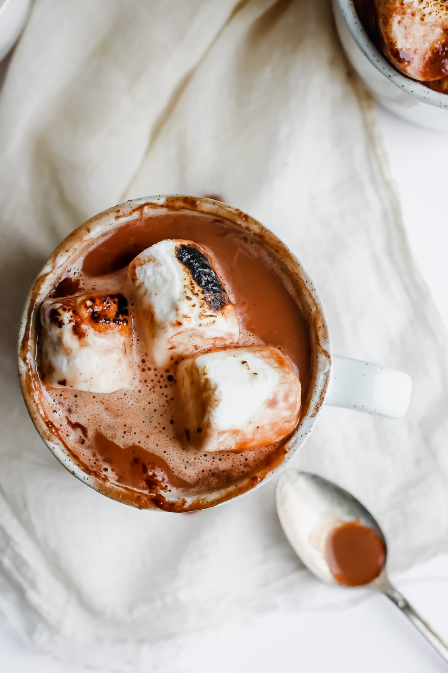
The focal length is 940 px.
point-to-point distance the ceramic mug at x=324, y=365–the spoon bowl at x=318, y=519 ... 83 mm
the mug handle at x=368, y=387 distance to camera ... 279 mm
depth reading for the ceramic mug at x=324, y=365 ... 279 mm
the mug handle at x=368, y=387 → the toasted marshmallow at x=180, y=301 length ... 62 mm
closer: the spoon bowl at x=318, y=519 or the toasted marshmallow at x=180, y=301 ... the toasted marshmallow
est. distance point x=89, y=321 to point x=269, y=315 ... 54 mm
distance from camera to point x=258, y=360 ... 270 mm
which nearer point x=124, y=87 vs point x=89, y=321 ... point x=89, y=321
